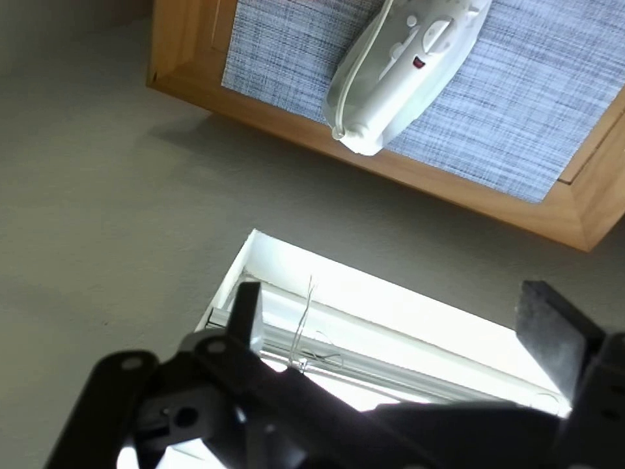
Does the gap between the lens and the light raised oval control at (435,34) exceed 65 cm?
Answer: no
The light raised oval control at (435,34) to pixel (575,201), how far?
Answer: 33.2 cm
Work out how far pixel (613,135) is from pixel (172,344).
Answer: 55.1 cm
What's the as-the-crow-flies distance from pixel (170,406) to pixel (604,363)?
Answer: 9.6 cm
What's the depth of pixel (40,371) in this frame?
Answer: 39.3 cm
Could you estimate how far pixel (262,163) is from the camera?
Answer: 75.3 cm
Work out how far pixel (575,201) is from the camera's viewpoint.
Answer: 62.9 cm
